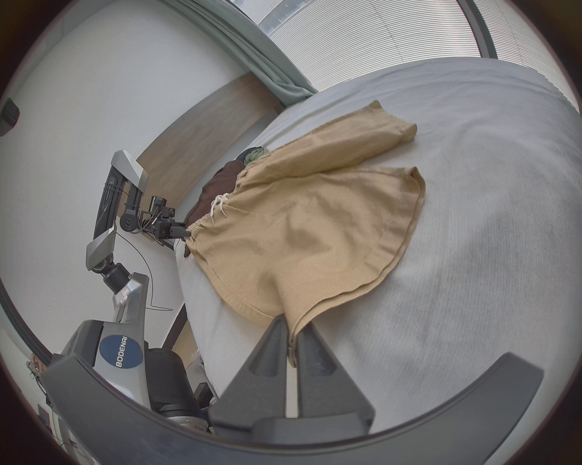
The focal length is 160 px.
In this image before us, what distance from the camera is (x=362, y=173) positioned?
0.647 ft

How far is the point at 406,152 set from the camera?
0.169m

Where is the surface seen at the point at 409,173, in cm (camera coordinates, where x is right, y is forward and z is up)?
(13.3, 14.3, 6.7)

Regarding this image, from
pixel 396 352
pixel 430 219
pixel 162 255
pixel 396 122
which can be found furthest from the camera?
pixel 162 255

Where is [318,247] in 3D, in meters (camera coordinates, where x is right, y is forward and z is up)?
(0.030, 0.166, -0.015)

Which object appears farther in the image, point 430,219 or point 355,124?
point 355,124

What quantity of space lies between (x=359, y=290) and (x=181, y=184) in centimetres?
107.8

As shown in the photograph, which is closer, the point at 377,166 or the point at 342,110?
the point at 377,166

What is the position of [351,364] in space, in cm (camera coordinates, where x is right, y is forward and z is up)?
(4.7, 9.5, -10.2)

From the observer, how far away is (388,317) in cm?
10.0

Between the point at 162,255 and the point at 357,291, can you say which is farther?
the point at 162,255

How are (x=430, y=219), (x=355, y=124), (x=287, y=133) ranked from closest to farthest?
1. (x=430, y=219)
2. (x=355, y=124)
3. (x=287, y=133)

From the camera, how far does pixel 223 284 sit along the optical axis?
21.7 cm

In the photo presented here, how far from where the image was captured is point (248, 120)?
3.379 ft

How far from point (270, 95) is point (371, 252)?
156.3 centimetres

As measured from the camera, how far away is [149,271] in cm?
82.6

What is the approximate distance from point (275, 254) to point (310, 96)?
133.7cm

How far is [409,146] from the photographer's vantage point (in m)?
0.170

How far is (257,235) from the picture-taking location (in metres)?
0.245

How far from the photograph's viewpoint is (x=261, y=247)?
0.224m

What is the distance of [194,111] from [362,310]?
131.2 cm

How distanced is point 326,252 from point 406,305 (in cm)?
8.7
